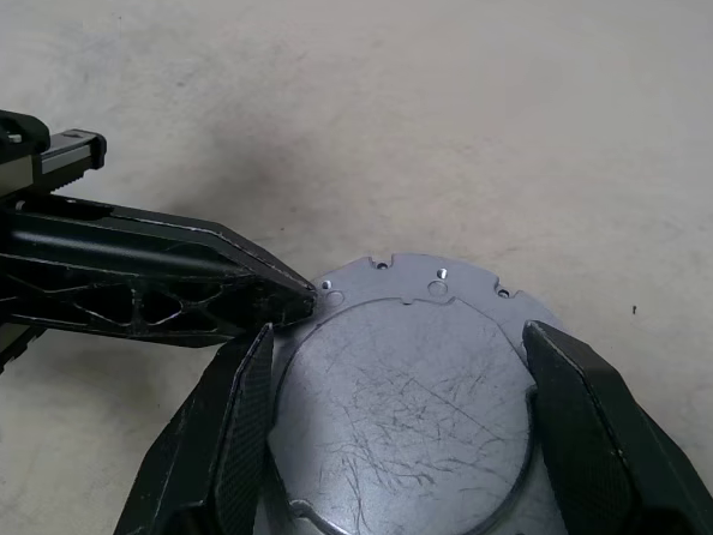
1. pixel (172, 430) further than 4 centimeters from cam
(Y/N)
Y
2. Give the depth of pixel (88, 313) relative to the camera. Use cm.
It's 9.9 centimeters away.
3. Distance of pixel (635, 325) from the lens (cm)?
12.9 centimeters from the camera.
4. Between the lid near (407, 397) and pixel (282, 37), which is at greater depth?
Probably pixel (282, 37).
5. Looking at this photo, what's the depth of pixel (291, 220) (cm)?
16.7 centimeters or so.
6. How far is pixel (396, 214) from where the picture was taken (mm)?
Looks like 164 millimeters.
